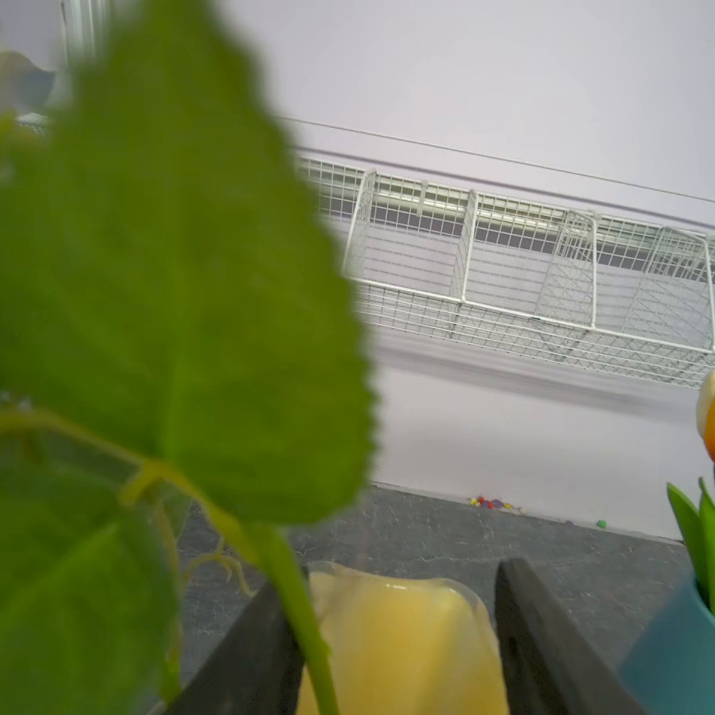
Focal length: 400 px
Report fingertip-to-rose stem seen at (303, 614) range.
~2.3 centimeters
